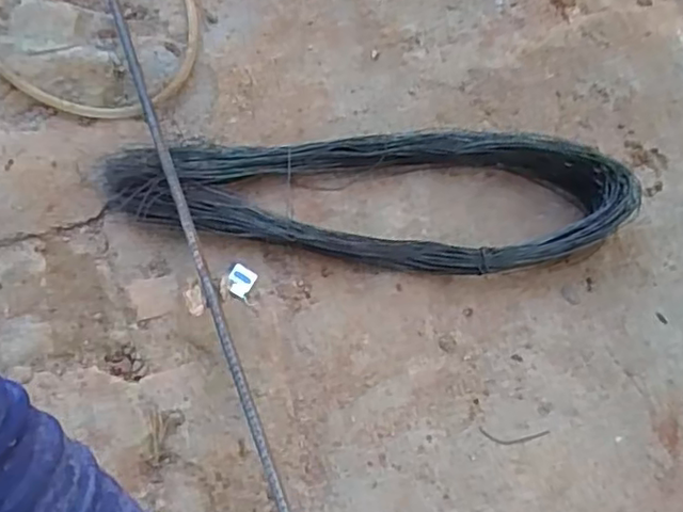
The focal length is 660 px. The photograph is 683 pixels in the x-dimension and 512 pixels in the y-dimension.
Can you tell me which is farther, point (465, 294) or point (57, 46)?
point (57, 46)

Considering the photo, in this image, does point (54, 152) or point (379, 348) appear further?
point (54, 152)

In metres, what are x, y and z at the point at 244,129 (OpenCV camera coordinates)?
(-0.091, -0.119, 0.619)

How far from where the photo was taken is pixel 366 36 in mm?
658

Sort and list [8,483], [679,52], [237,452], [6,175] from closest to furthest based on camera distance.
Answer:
[8,483]
[237,452]
[6,175]
[679,52]

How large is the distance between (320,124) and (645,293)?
1.051ft

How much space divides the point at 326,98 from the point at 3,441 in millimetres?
432

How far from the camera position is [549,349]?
54.7 centimetres

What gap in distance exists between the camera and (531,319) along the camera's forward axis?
55.8 cm

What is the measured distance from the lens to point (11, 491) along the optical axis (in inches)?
11.63

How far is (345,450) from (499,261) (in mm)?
195

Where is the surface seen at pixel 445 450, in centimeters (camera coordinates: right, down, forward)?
(8.0, 15.1, 51.6)

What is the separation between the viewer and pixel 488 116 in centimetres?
62.4

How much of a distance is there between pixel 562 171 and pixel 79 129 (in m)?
0.44

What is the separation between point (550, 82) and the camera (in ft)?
2.09

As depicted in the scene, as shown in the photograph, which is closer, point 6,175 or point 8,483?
point 8,483

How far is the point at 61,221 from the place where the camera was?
0.59 m

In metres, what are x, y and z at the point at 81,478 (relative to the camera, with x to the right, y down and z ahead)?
(-0.130, 0.111, 0.326)

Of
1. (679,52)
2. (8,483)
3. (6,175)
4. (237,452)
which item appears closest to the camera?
(8,483)

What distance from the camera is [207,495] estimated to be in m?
0.51

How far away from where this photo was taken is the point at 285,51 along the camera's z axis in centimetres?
65.3

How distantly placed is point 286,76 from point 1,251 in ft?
1.02

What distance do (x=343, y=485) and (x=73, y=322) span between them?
0.872 ft
